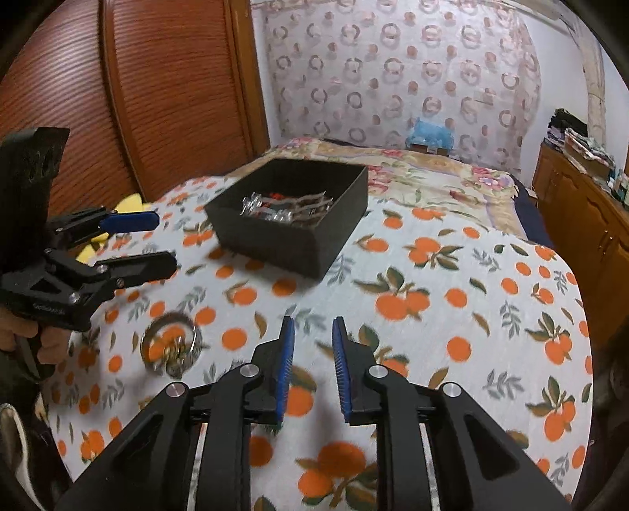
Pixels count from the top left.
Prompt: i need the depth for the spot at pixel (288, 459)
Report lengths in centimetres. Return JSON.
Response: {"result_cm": 11.0}

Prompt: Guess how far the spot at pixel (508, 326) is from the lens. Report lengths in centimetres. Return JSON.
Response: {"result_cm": 14.8}

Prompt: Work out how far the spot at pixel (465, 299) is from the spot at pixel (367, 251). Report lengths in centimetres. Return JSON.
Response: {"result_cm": 10.3}

